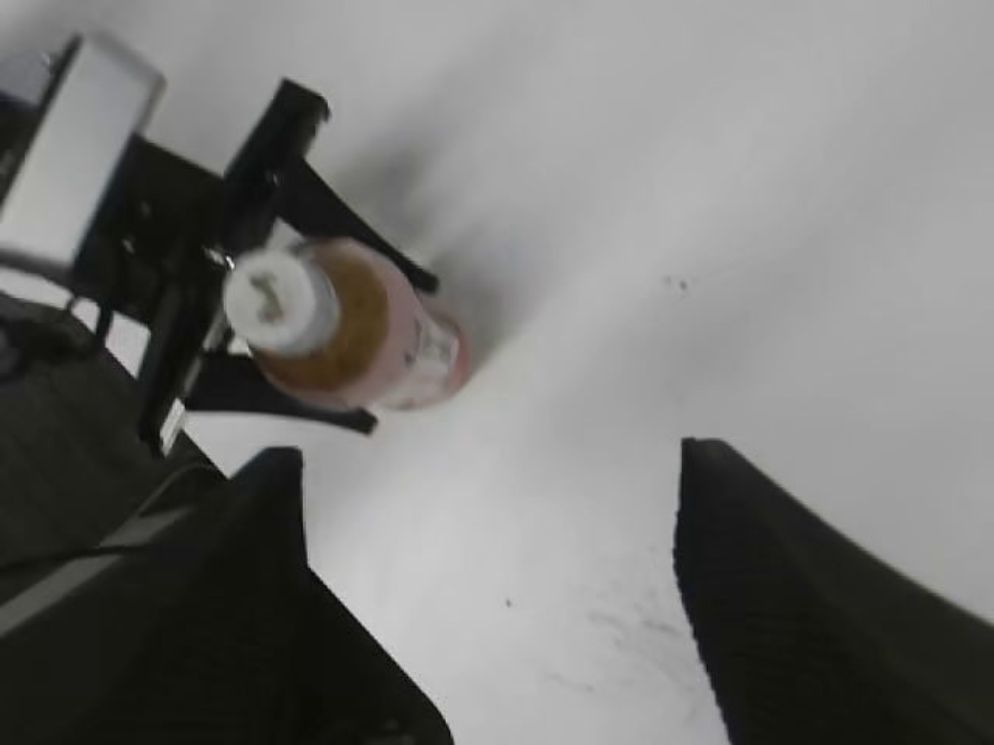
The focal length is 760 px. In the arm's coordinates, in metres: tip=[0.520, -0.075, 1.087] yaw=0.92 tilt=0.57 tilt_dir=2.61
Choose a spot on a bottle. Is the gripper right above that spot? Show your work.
Bottle: pixel (361, 329)
Spot straight below the gripper: (527, 462)
Gap right in the picture ~ -0.053 m
Gap up in the picture ~ 0.050 m
Picture right, in the arm's axes = (cos(yaw), sin(yaw)) = (cos(0.92), sin(0.92)) = (0.606, 0.796)
Picture up, in the arm's axes = (-sin(yaw), cos(yaw)) = (-0.796, 0.606)
Move = gap right * picture right + gap up * picture up = -0.053 * (0.606, 0.796) + 0.050 * (-0.796, 0.606) = (-0.072, -0.012) m
Goal = tip + move = (0.520, -0.075) + (-0.072, -0.012) = (0.448, -0.087) m
Distance to move = sqrt((-0.072)**2 + (-0.012)**2) = 0.073 m
Lined up (within 0.02 m)? 0.073 >= 0.02, so no
